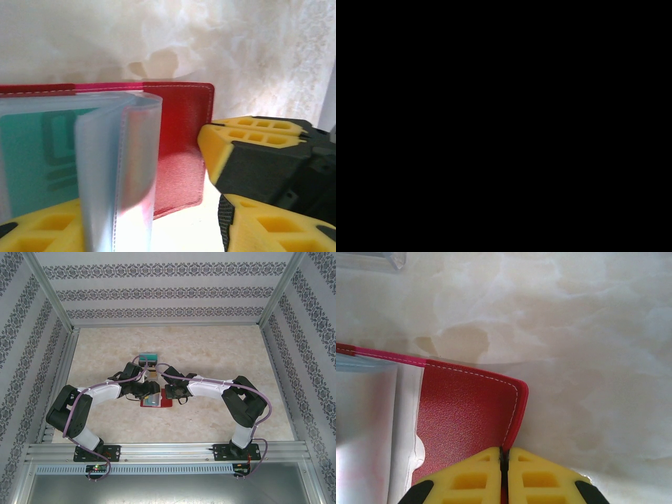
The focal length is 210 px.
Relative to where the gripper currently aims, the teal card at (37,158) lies 2.2 inches left and 0.9 inches up.
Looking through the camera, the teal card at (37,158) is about 3.4 inches away.
